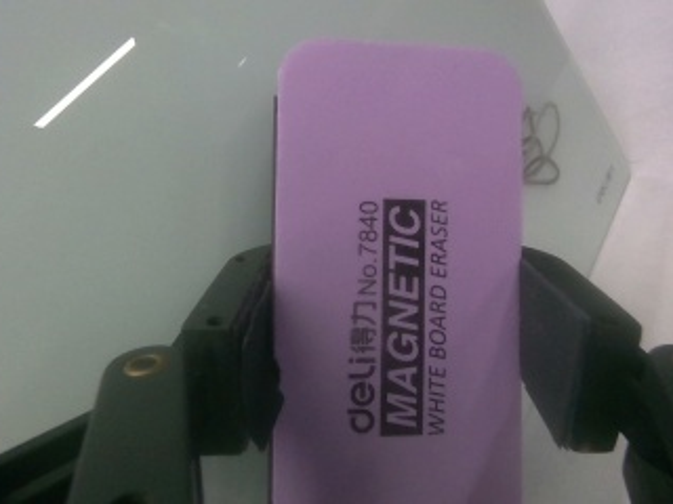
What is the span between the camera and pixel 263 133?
113 millimetres

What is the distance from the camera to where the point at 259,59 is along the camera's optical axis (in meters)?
0.11

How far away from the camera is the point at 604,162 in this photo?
198 mm

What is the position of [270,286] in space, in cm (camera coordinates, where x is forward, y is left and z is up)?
(8.1, 1.2, -0.6)

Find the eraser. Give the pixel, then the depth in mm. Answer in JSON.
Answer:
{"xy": [396, 284], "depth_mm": 80}

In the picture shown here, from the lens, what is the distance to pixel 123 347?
9.4cm

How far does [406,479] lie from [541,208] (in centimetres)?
12.7

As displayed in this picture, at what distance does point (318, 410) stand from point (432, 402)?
20mm

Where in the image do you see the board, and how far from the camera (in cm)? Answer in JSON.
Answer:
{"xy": [80, 211], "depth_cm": 9.3}

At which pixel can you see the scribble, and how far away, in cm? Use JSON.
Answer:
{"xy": [541, 143], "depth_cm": 17.2}

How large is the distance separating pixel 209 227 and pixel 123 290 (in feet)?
0.07

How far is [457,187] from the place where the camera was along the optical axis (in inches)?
3.27

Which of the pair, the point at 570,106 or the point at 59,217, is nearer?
the point at 59,217

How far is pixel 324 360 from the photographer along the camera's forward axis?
0.256 ft

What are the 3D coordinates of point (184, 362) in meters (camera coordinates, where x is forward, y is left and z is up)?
(0.064, 0.021, -0.016)

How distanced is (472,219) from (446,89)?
2.5 centimetres

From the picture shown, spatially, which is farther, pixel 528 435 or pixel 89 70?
pixel 528 435

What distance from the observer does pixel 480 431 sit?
7.9 cm

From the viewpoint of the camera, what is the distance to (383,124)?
8.2cm

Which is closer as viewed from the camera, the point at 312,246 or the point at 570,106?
the point at 312,246
